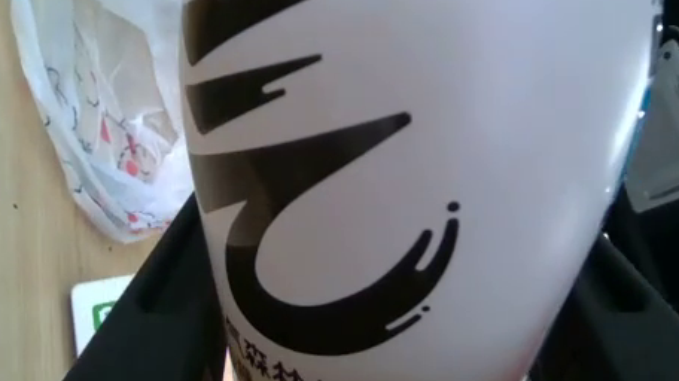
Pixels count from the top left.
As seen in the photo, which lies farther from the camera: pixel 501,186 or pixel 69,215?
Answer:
pixel 69,215
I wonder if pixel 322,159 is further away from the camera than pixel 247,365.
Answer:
No
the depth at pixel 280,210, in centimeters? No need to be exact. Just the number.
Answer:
7
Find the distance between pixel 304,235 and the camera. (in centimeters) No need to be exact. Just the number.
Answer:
7
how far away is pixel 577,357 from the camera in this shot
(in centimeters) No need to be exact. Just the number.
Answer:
8
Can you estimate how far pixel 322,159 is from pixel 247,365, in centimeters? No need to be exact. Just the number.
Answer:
4
